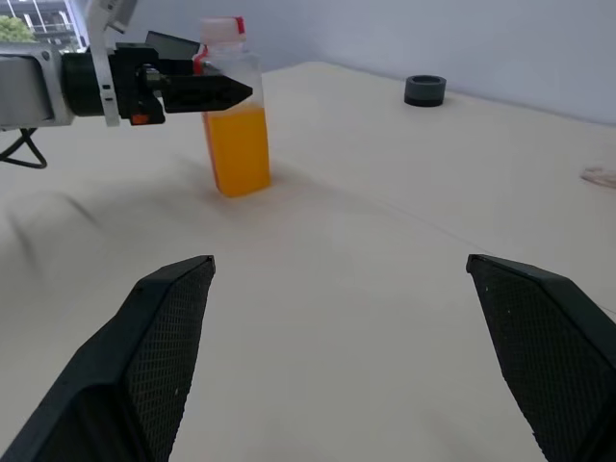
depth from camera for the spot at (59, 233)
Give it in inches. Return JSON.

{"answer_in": 13.7}

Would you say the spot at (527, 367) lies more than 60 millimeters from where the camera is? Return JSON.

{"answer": true}

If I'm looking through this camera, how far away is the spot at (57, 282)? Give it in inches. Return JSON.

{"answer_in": 11.5}

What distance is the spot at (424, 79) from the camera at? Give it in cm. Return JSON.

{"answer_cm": 60.2}

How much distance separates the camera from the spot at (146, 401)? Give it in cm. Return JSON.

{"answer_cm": 6.2}

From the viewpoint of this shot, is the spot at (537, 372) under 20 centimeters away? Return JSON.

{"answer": true}

